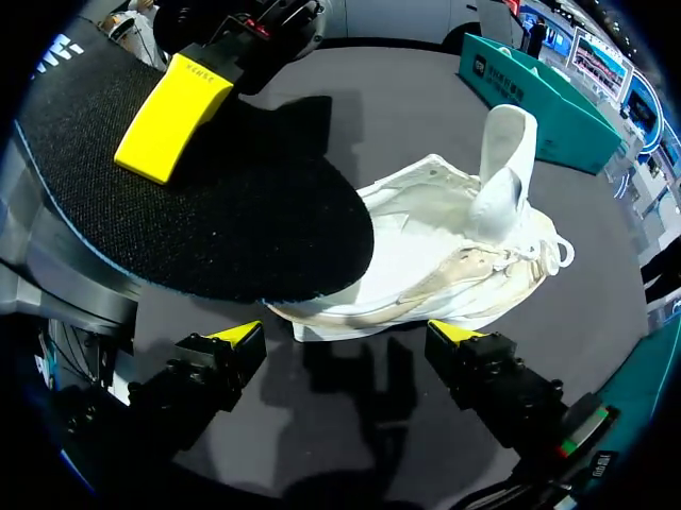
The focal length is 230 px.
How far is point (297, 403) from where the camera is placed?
0.160 m

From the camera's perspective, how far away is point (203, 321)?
19.7cm

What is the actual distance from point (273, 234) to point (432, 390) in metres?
0.186

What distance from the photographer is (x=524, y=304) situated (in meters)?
0.180

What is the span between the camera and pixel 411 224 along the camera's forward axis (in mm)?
164

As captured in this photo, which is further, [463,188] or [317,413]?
[317,413]

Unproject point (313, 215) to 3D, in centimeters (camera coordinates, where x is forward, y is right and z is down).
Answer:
(8.6, -1.2, -1.1)

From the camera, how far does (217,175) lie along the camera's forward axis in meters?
0.063

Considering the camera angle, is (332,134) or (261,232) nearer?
(261,232)

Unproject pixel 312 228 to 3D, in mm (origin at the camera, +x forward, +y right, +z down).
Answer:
(84, -12, -6)

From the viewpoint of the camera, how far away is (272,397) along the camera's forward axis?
162mm

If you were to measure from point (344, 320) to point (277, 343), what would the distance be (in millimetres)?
105

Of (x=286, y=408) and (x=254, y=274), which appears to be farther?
(x=286, y=408)

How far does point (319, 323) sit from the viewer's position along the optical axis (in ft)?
0.401

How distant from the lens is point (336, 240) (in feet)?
0.296

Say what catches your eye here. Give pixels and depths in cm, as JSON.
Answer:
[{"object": "shoe", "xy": [468, 250], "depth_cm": 9.4}, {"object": "insole", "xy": [212, 222], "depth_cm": 5.9}]

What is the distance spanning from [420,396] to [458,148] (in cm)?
32.3

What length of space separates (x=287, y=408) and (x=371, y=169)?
0.280 metres
